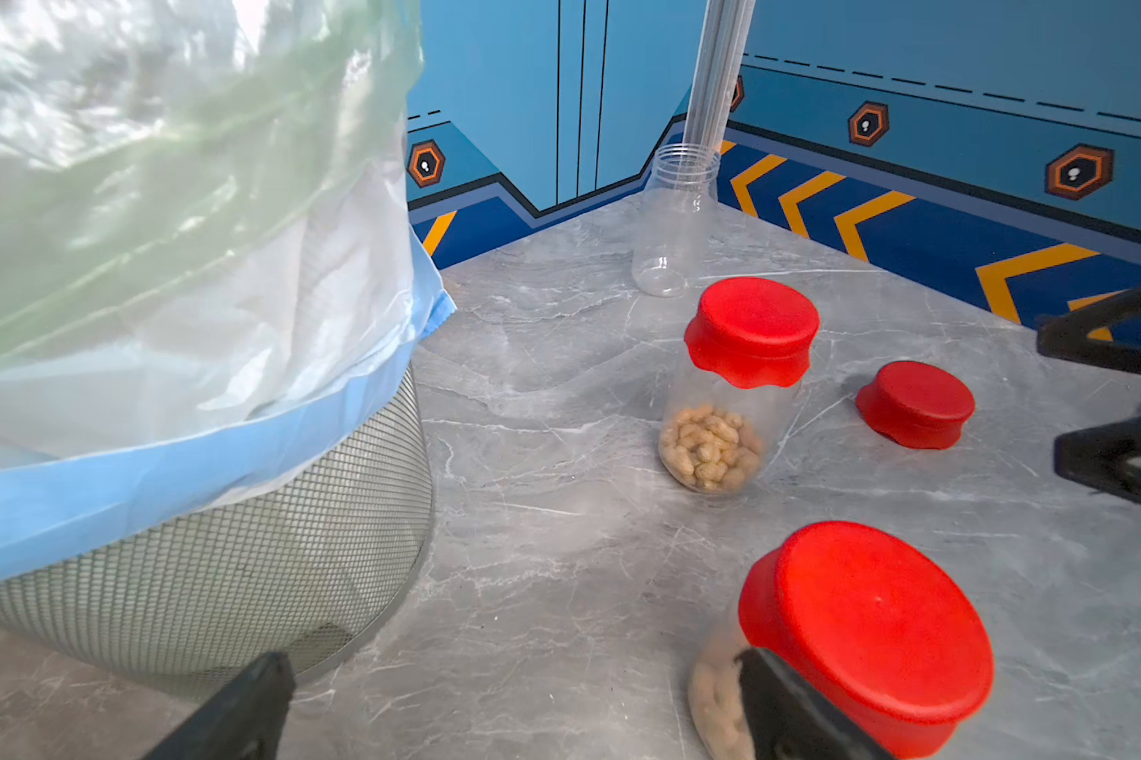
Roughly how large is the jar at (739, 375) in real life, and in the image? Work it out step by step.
True span: about 14.1 cm
Edge pixels: (707, 493), (766, 279)
Span in the image = sqrt((766 - 707)^2 + (493 - 279)^2) = 222 px
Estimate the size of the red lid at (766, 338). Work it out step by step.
True span: about 6.5 cm
Edge pixels: (697, 310), (809, 356)
Span in the image = sqrt((809 - 697)^2 + (356 - 310)^2) = 121 px
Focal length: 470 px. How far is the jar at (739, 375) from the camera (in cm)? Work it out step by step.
Distance from the camera = focal length * true span / span in the image = 470 * 14.1 / 222 = 29.9 cm
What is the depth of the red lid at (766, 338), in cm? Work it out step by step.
Distance from the camera = focal length * true span / span in the image = 470 * 6.5 / 121 = 25.2 cm
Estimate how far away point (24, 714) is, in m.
0.265
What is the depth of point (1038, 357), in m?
0.430
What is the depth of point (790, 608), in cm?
16.5
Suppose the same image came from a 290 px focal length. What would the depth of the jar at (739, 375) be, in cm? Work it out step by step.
Distance from the camera = focal length * true span / span in the image = 290 * 14.1 / 222 = 18.4 cm
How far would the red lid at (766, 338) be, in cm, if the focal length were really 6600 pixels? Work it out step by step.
Distance from the camera = focal length * true span / span in the image = 6600 * 6.5 / 121 = 354.5 cm
